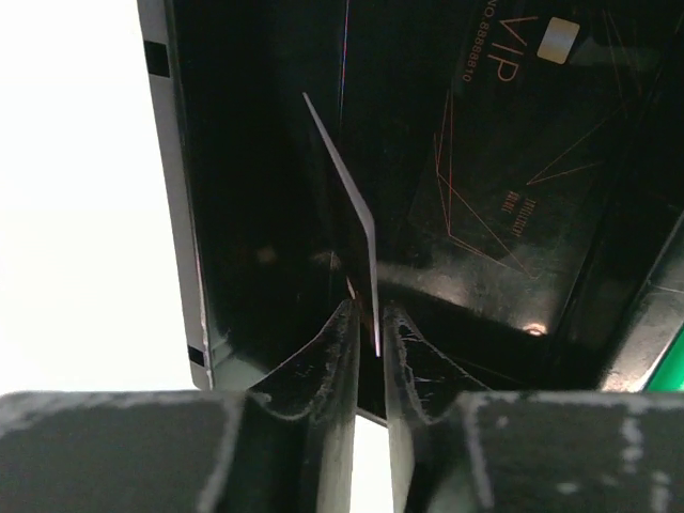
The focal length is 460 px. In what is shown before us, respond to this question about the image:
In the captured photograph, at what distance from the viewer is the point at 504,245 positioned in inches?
6.40

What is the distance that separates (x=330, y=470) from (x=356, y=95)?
0.131 meters

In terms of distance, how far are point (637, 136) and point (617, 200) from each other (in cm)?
2.0

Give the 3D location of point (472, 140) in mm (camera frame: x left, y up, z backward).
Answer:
(-44, 39, -152)

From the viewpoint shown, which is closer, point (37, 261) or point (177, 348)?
point (177, 348)

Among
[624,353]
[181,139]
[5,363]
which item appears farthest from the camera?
[5,363]

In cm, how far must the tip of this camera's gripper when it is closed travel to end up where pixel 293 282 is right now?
4.5

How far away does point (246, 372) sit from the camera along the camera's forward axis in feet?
0.560

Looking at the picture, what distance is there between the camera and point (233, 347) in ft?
0.520

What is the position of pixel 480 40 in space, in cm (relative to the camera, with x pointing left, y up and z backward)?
(-4.2, 6.6, -13.7)

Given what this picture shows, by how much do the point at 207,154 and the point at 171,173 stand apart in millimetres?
10

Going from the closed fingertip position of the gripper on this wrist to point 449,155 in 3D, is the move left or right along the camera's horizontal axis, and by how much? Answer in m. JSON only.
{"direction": "right", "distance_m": 0.028}

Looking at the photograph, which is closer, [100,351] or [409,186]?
[409,186]

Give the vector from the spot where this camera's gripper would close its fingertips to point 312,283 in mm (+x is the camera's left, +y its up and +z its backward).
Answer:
(22, 7, -49)

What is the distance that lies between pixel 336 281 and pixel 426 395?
13.9 centimetres

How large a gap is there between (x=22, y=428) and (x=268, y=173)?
4.65 inches

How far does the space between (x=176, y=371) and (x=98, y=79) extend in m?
0.189

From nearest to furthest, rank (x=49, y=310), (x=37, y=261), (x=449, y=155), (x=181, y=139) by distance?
1. (x=181, y=139)
2. (x=449, y=155)
3. (x=37, y=261)
4. (x=49, y=310)

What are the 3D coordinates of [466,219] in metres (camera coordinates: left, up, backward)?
(-0.046, 0.014, -0.166)

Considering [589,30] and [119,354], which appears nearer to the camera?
[589,30]

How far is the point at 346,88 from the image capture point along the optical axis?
166 millimetres

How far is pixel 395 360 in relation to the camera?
9.4 cm

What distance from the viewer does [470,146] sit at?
153 mm

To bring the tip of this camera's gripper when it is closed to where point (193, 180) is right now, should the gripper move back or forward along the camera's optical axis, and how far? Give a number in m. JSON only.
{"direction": "back", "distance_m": 0.033}

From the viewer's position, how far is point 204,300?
0.446 ft

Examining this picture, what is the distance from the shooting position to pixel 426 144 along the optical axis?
16.1 centimetres

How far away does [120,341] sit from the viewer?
34.3 cm
